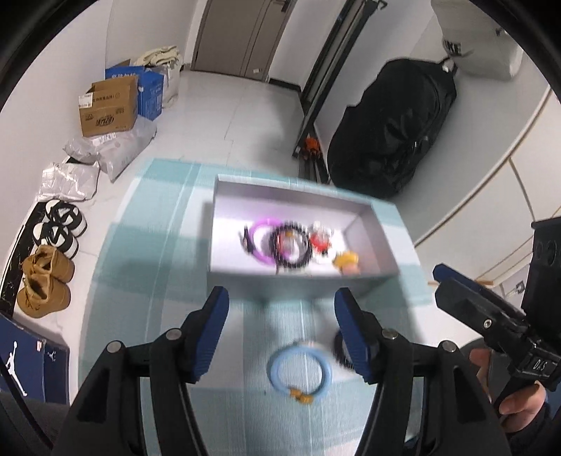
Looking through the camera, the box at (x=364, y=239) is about 24.9 centimeters away.
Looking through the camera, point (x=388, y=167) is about 45.1 centimeters away.
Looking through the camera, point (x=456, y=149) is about 33.8 centimeters away.
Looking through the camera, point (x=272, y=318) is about 19.4 centimeters away.
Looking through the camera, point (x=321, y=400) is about 15.7 centimeters away.
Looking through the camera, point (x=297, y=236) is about 23.6 centimeters away.
